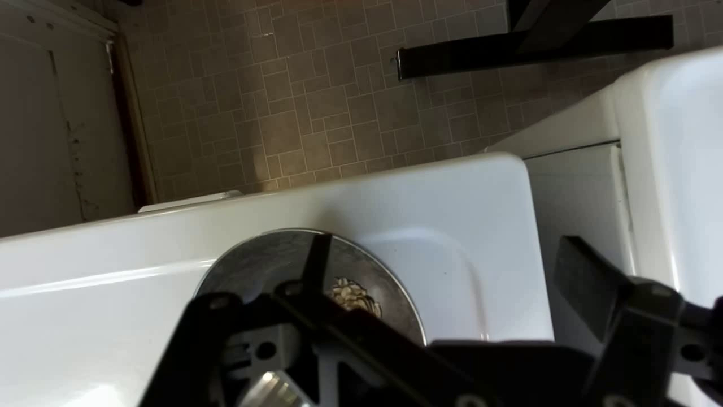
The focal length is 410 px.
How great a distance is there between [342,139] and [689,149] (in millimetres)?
950

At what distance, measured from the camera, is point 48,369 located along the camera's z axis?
0.290 m

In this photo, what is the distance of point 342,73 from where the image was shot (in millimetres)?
1116

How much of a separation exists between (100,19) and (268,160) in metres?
0.632

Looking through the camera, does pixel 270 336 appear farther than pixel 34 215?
No

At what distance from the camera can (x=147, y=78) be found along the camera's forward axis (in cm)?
122.0

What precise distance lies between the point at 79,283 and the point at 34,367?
7.3cm

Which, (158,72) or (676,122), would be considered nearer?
(676,122)

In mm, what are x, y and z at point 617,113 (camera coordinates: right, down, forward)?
(154, -56, 253)

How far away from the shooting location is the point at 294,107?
1148 millimetres

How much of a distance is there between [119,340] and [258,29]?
105.5 cm

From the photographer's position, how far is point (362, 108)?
111.3 cm

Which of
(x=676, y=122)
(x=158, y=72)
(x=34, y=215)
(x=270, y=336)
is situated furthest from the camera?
(x=158, y=72)

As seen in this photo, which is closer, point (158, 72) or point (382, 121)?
point (382, 121)

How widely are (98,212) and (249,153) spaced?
1.430 feet

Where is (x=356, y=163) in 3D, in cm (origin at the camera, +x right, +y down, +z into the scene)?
(-2.4, -11.5, 112.4)

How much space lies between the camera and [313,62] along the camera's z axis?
1129 mm

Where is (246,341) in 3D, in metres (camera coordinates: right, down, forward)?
(-0.031, 0.036, 0.109)

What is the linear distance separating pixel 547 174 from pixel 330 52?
84.8 cm

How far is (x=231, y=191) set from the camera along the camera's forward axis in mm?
1175

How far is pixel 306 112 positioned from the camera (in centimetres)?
114.2

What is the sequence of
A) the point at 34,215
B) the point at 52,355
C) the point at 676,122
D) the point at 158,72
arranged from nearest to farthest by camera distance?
the point at 676,122
the point at 52,355
the point at 34,215
the point at 158,72

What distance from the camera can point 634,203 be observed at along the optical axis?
249mm
